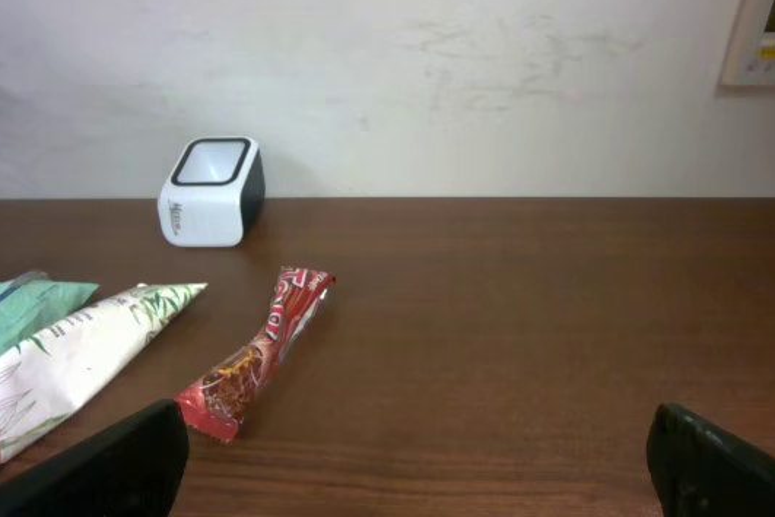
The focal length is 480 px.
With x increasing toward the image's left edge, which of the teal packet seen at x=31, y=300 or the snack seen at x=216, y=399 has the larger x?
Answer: The teal packet
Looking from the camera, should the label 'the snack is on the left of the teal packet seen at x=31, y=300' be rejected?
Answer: Yes
